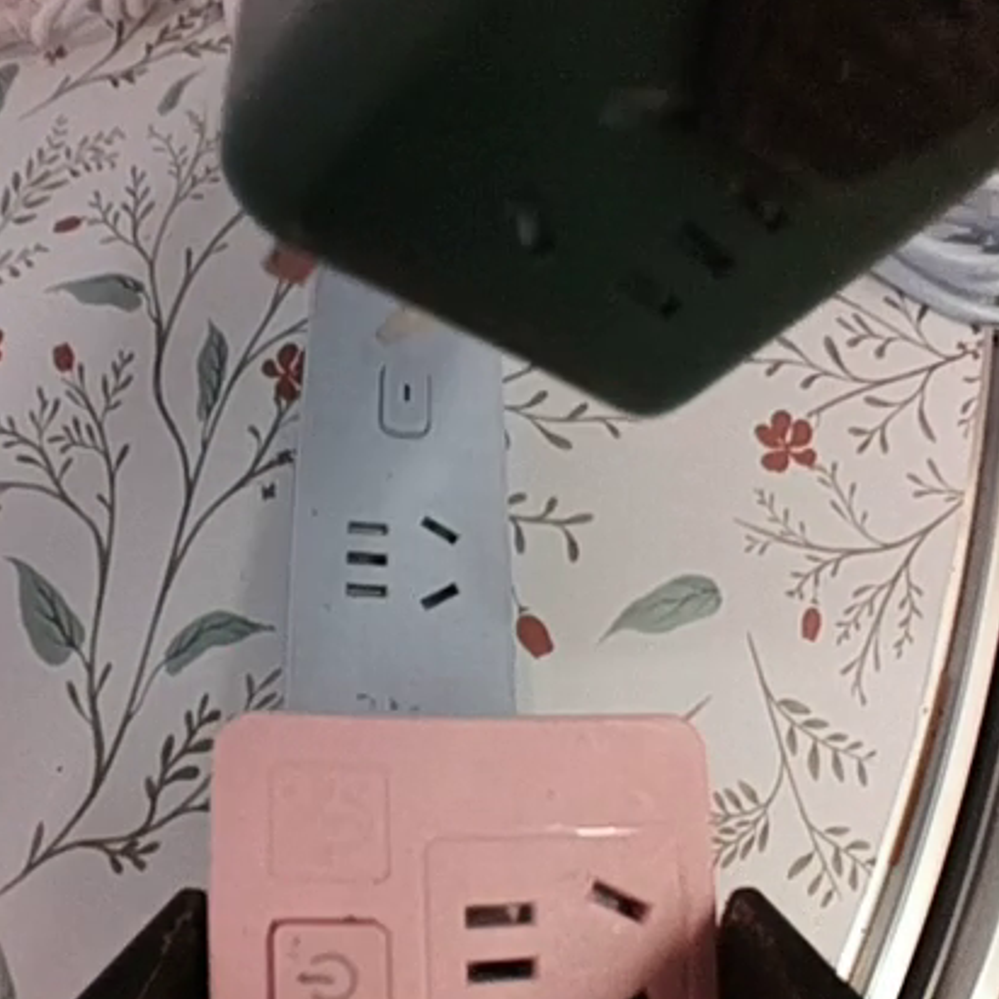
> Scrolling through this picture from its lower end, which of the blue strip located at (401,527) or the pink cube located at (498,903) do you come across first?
The pink cube
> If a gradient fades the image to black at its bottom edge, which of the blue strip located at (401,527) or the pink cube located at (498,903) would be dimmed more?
The pink cube
